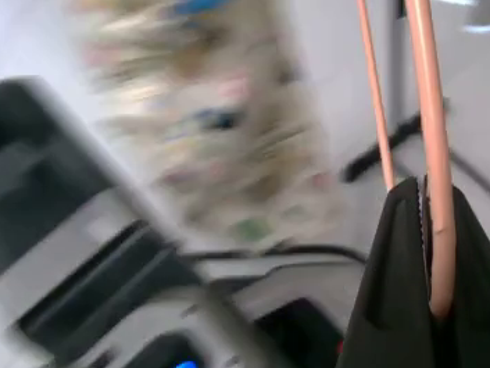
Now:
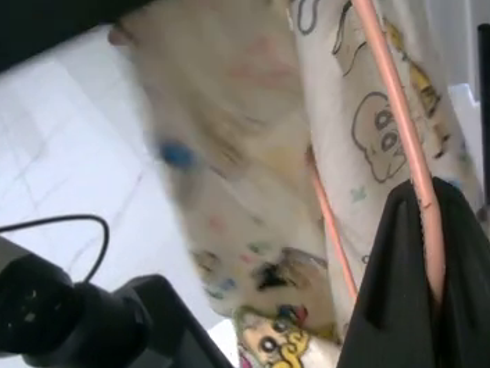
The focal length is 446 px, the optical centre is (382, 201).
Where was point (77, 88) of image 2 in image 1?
out of view
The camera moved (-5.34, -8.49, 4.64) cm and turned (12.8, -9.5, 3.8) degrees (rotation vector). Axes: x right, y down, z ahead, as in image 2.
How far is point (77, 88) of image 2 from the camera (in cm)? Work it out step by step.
In image 1: out of view, so can't triangulate
Estimated depth: about 250.9 cm
